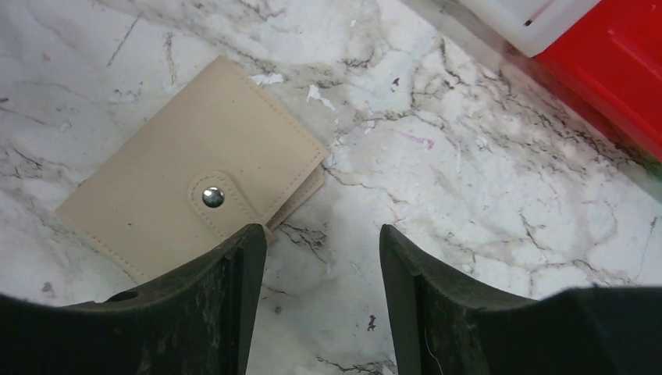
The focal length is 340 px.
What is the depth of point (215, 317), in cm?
8.7
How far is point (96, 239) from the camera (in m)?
0.15
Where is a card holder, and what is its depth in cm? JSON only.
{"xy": [215, 171], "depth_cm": 15.6}
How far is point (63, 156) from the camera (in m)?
0.16
